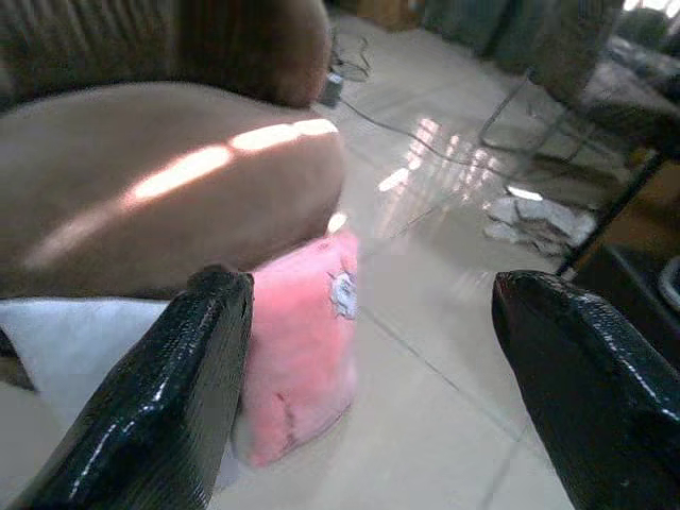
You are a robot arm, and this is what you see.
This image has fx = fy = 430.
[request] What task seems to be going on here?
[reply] The gripper seems to be picking up or placing the soft pink item, though the photo alone doesn't make it certain.
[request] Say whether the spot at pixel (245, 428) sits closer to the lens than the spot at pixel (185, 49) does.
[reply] yes
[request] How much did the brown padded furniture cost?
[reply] I can't tell its price from the photo.
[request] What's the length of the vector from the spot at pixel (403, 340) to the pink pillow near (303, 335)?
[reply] about 45.3cm
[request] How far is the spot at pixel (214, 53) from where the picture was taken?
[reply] about 92.2cm
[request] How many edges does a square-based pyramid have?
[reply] Eight edges
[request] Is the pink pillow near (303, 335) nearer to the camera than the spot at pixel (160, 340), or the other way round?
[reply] the spot at pixel (160, 340)
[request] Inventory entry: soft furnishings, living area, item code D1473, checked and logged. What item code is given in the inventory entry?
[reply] D1473
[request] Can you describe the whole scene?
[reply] Two dark gripper fingers reach into an indoor room with a shiny, light tiled floor. A brown padded piece of furniture is on the left, with a soft pink item and some white fabric beside it. Farther back there are a cable, a crumpled pale cloth-like item on the floor and some furniture, with bright light reflecting off the tiles.
